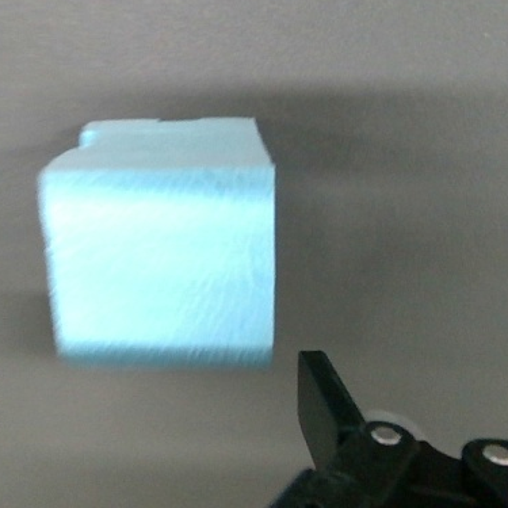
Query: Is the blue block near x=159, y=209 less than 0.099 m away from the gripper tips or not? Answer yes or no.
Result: yes
